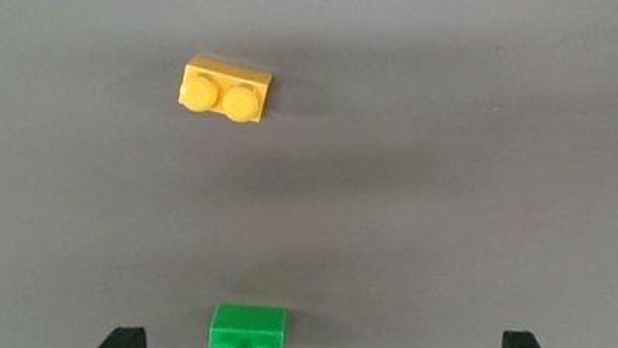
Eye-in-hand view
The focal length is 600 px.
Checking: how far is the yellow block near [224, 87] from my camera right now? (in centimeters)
Roughly 45.3 cm from the viewpoint.
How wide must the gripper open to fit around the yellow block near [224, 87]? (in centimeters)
3.9 cm wide.
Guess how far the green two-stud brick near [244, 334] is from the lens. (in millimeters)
Around 512 mm.
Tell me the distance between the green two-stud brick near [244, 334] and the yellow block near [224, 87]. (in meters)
I get 0.216 m.
